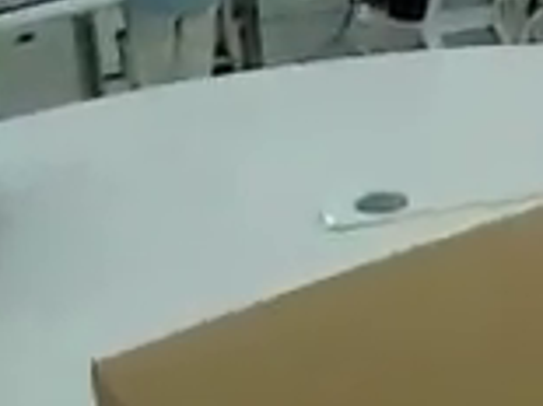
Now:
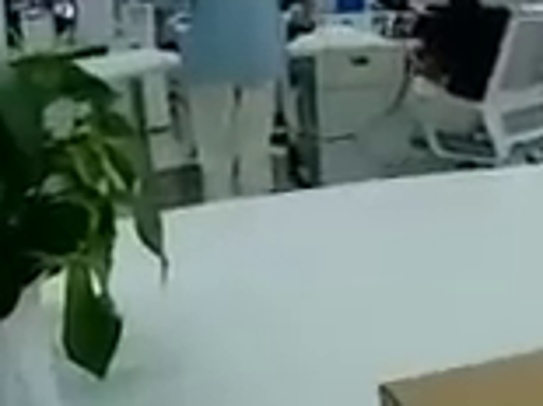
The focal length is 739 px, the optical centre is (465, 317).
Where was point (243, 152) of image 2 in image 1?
hidden
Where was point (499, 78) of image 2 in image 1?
[437, 0]
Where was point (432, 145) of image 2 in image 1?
hidden
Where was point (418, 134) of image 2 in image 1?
hidden
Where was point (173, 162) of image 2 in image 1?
hidden
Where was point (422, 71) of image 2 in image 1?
out of view
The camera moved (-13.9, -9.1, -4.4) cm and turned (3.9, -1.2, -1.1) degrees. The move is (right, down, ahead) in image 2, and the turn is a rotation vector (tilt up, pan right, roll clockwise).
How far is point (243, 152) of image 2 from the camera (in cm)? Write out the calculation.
Same point in image 1: hidden, so can't triangulate
Estimated depth: about 272.2 cm
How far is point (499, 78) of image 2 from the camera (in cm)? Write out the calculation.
Same point in image 1: (437, 0)
Lens distortion: too large to triangulate
Estimated depth: about 258.4 cm
